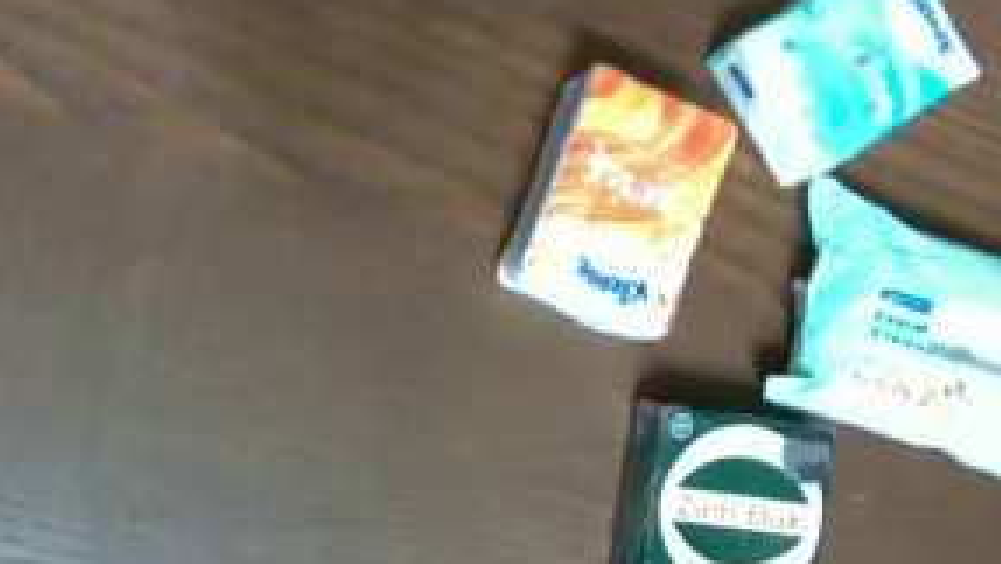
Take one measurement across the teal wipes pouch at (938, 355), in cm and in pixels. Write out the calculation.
Physical size ≈ 6.6 cm
Endpoints: (905, 440), (978, 254)
Size in the image = √((978 - 905)² + (440 - 254)²) = 200 px
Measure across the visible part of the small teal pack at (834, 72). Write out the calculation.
Physical size ≈ 7.6 cm
Endpoints: (748, 125), (942, 7)
Size in the image = √((942 - 748)² + (125 - 7)²) = 227 px
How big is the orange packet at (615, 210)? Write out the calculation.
Physical size ≈ 7.4 cm
Endpoints: (577, 315), (660, 92)
Size in the image = √((660 - 577)² + (315 - 92)²) = 238 px
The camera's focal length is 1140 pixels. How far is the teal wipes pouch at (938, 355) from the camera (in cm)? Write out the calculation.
Distance from the camera = focal length · physical size / size in the image = 1140 · 6.6 / 200 = 37.6 cm
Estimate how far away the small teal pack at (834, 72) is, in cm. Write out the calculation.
Distance from the camera = focal length · physical size / size in the image = 1140 · 7.6 / 227 = 38.2 cm
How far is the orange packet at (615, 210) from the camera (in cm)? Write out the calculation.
Distance from the camera = focal length · physical size / size in the image = 1140 · 7.4 / 238 = 35.4 cm
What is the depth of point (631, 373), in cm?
38.0
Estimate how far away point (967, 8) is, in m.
0.412
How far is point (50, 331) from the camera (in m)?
0.340
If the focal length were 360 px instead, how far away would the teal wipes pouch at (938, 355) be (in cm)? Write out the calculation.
Distance from the camera = focal length · physical size / size in the image = 360 · 6.6 / 200 = 11.9 cm
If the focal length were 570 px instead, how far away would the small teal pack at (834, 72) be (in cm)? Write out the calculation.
Distance from the camera = focal length · physical size / size in the image = 570 · 7.6 / 227 = 19.1 cm
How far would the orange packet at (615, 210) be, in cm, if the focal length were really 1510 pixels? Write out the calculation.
Distance from the camera = focal length · physical size / size in the image = 1510 · 7.4 / 238 = 46.9 cm
